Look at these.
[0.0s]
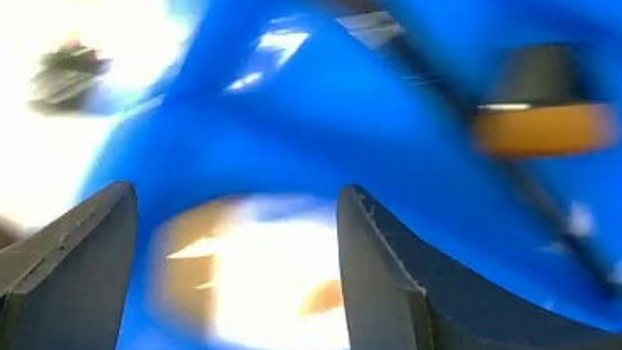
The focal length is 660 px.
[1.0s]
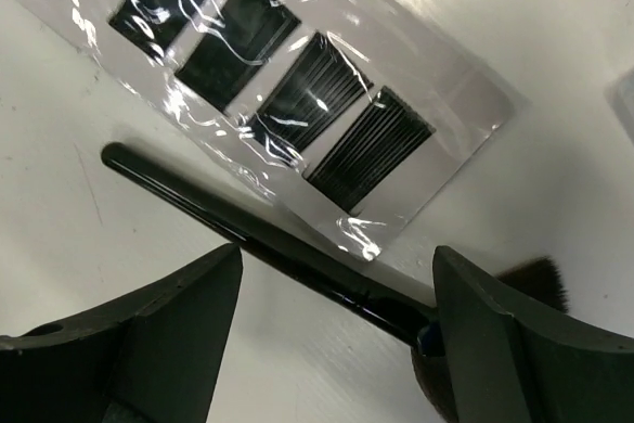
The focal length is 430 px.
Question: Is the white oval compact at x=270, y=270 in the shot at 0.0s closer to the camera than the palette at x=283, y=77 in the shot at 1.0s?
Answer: No

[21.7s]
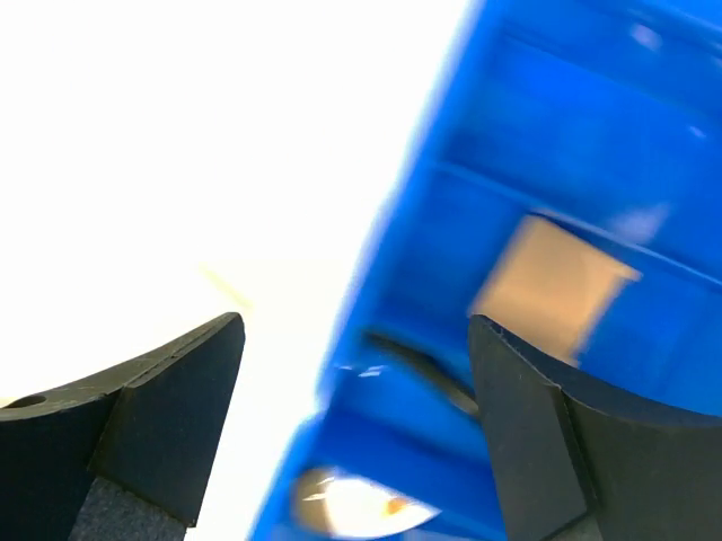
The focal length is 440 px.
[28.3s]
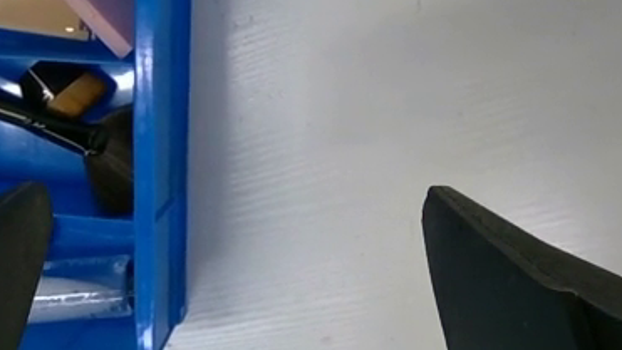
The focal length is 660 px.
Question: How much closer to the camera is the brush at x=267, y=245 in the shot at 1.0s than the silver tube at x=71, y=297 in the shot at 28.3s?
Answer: 21.4 cm

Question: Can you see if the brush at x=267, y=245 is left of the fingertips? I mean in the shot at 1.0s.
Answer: Yes

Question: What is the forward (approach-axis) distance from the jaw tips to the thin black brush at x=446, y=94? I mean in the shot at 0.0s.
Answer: 8.1 cm

